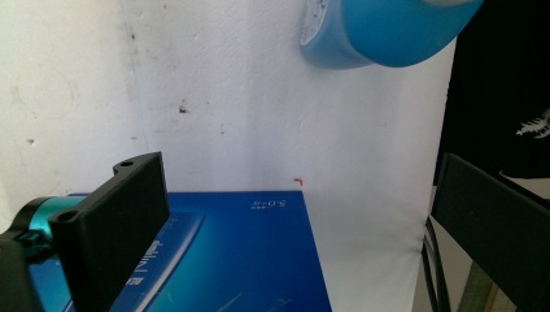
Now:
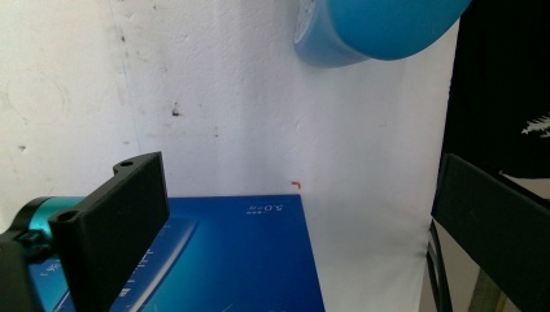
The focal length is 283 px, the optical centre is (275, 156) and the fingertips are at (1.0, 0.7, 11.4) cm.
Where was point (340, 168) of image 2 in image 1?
[341, 166]
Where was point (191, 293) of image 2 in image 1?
[202, 282]
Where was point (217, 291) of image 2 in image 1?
[226, 281]
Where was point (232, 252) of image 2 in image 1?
[239, 245]
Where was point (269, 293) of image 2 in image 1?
[275, 283]
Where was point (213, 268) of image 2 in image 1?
[221, 260]
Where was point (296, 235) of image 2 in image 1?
[300, 230]
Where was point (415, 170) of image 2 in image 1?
[413, 169]
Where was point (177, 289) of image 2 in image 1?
[188, 278]
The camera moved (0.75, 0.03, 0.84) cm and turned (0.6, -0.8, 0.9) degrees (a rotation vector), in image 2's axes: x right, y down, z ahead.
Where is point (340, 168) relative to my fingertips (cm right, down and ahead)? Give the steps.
In image 1: (341, 166)
Lens distortion: small
Without the rotation = (341, 166) rotated by (-0.6, 0.8, -0.9) degrees = (345, 168)
Shift in x = 345 - 340 = 5 px, too small to triangulate
Depth by eye ≈ 28.3 cm
Right of the camera = (x - centre x) * depth / focal length = (340 - 275) * 28.3 / 283 = 6.5 cm
Down from the camera = (y - centre y) * depth / focal length = (168 - 156) * 28.3 / 283 = 1.2 cm
From the fingertips = (right, down, depth) - fingertips = (6.5, 1.2, 28.3) - (1.0, 0.7, 11.4) = (5.5, 0.5, 16.9) cm
Between the fingers? no
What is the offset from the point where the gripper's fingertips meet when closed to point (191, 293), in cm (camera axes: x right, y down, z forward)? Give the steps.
In image 1: (202, 282)
Lens distortion: small
Without the rotation = (202, 282) rotated by (-0.6, 0.8, -0.9) degrees = (208, 286)
Shift in x = 208 - 191 = 17 px
Pixels from centre = 208 - 275 = -67 px
Depth = (focal length * move right - pixels from centre * move ahead) / shift = (283 * 0.75 - (-67) * 0.84) / 17 = (212.25 - (-56.28)) / 17 = 268.53 / 17 = 15.8 cm
Right of the camera = (x - centre x) * depth / focal length = (191 - 275) * 15.8 / 283 = -4.7 cm
Down from the camera = (y - centre y) * depth / focal length = (293 - 156) * 15.8 / 283 = 7.6 cm
From the fingertips = (right, down, depth) - fingertips = (-4.7, 7.6, 15.8) - (1.0, 0.7, 11.4) = (-5.7, 6.9, 4.4) cm
Between the fingers? no
